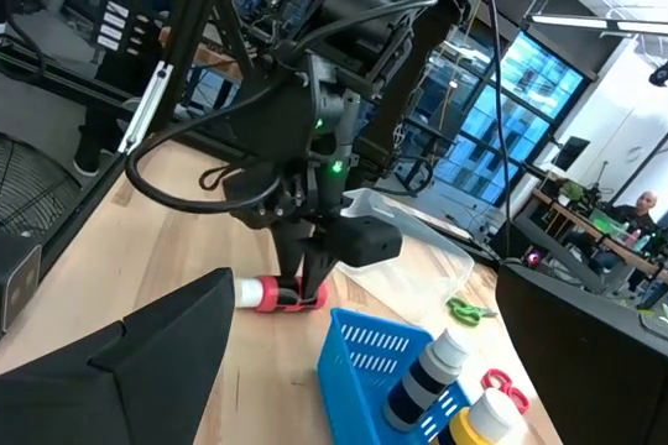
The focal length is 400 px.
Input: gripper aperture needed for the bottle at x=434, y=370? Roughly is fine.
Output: About 0.03 m, judging by the image.
